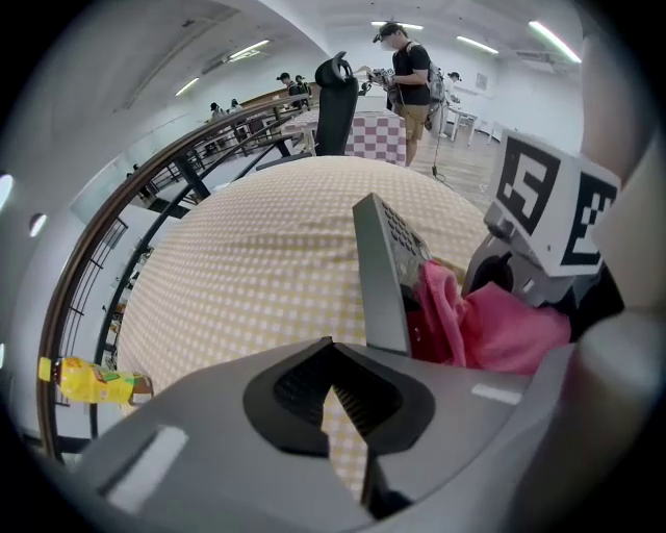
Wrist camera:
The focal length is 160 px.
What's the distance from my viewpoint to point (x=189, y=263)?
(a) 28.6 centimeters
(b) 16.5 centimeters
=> a
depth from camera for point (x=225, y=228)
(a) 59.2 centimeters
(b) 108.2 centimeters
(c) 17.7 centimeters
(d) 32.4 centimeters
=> d
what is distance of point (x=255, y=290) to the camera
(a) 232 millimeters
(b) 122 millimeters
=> a
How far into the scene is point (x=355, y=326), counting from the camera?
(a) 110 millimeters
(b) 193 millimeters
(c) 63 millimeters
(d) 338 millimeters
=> b
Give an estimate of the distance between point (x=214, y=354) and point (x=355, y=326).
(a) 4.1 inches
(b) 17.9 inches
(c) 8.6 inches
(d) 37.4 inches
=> c
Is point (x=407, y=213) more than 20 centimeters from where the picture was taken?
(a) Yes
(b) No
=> a
